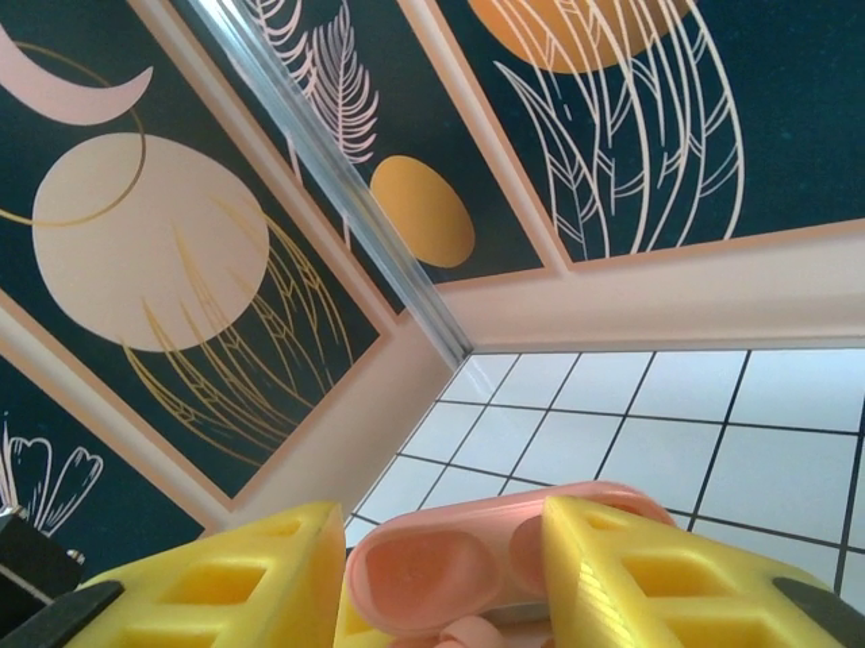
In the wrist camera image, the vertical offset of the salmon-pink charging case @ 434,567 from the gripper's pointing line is 10 millimetres down.
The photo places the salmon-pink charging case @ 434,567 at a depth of 97 millimetres.
